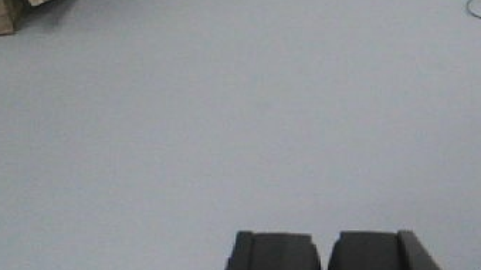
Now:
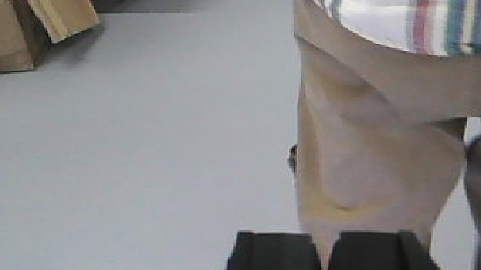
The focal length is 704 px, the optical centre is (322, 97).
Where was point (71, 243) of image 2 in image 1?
[61, 175]
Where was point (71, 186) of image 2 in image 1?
[57, 130]
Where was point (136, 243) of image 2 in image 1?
[121, 173]
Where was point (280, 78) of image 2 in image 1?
[247, 35]
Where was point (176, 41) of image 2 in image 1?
[148, 6]
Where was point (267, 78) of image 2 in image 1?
[235, 35]
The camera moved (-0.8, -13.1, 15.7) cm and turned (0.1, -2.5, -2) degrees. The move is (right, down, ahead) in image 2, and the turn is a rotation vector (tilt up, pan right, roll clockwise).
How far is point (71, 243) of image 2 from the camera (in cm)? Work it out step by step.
Match in image 1: (61, 175)
Lens distortion: small
Corrected for the turn = (61, 175) rotated by (-0.1, 2.5, 2) degrees = (93, 167)
Disparity in y = 167 − 243 = -76 px
Pixels from centre = 167 − 97 = 70 px
Depth = (focal length × move down − pixels from centre × move ahead) ÷ disparity = (704 × (-13.1) − 70 × 15.7) ÷ (-76) = (-9222.4 − 1099) ÷ (-76) = -10321.4 ÷ (-76) = 135.8 cm
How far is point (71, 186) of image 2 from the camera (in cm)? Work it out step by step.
Match in image 1: (57, 130)
Lens distortion: small
Corrected for the turn = (57, 130) rotated by (-0.1, 2.5, 2) degrees = (91, 122)
Disparity in y = 122 − 186 = -64 px
Pixels from centre = 122 − 97 = 25 px
Depth = (focal length × move down − pixels from centre × move ahead) ÷ disparity = (704 × (-13.1) − 25 × 15.7) ÷ (-64) = (-9222.4 − 392.5) ÷ (-64) = -9614.9 ÷ (-64) = 150.2 cm
